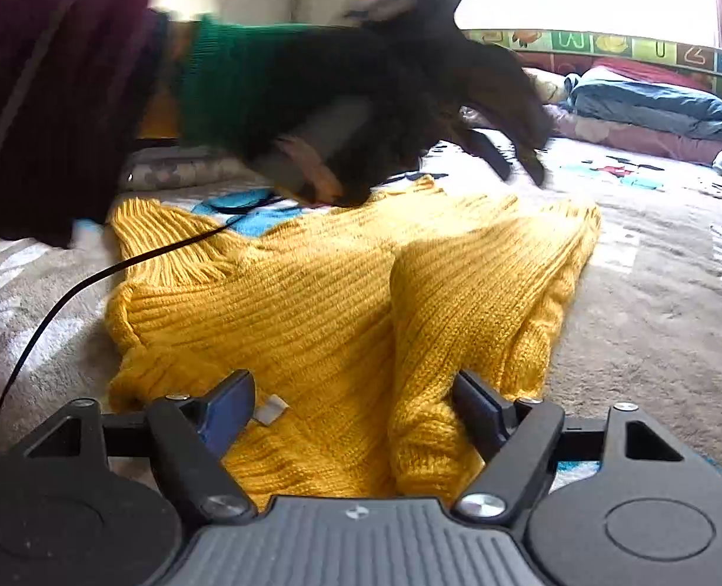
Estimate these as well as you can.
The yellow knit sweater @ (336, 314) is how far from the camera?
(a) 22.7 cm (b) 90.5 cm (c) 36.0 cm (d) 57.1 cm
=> a
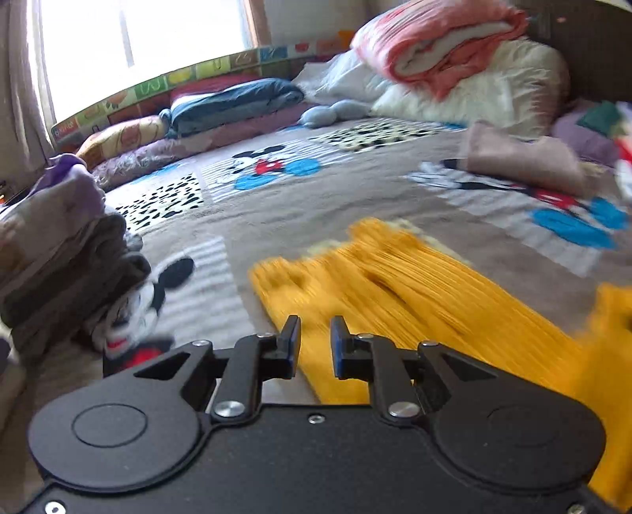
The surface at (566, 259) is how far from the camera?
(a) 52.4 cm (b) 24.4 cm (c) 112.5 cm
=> b
